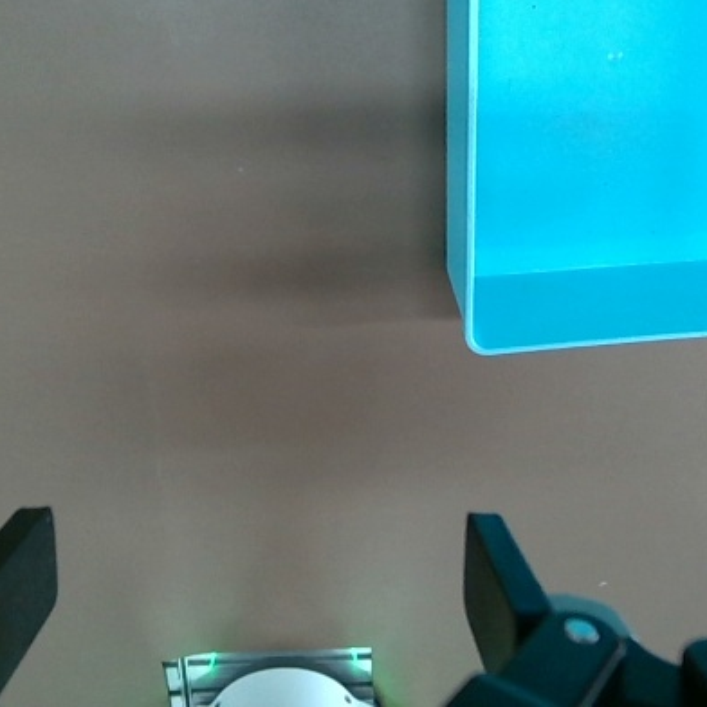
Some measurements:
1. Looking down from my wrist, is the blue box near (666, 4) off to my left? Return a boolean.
False
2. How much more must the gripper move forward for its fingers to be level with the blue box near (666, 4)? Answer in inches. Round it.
Roughly 12 inches.
